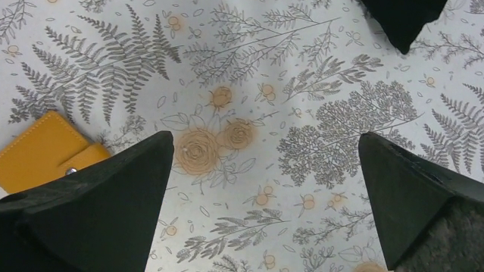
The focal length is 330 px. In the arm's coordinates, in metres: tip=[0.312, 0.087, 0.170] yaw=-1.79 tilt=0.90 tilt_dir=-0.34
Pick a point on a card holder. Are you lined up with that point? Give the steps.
Card holder: pixel (42, 149)
Going straight down, the gripper lands at: (243, 122)
Gap right in the picture: about -0.170 m
Gap up in the picture: about -0.019 m
Picture right, in the arm's axes = (cos(yaw), sin(yaw)) = (cos(-1.79), sin(-1.79)) = (-0.217, -0.976)
Picture up, in the arm's axes = (-sin(yaw), cos(yaw)) = (0.976, -0.217)
Move = gap right * picture right + gap up * picture up = -0.170 * (-0.217, -0.976) + (-0.019) * (0.976, -0.217) = (0.018, 0.170) m
Goal = tip + move = (0.312, 0.087) + (0.018, 0.170) = (0.330, 0.257) m
Distance to move = sqrt(0.018^2 + 0.170^2) = 0.171 m
Lined up (within 0.02 m)? 0.171 >= 0.02, so no
